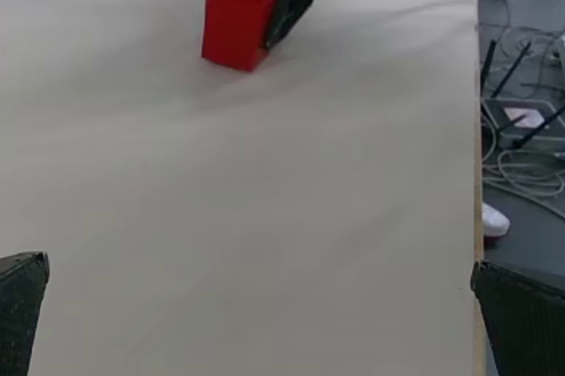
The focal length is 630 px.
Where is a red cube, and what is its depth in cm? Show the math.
Pixel: (237, 18)
Edge pixels: (206, 13), (266, 27)
Apparent span = sqrt((266 - 206)**2 + (27 - 13)**2) = 62 px
Physical span ~ 3.4 cm
Distance = focal length * physical span / apparent span = 630 * 3.4 / 62 = 34.5 cm
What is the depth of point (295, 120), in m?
0.309
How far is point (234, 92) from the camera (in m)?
0.329
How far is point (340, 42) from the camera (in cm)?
37.6
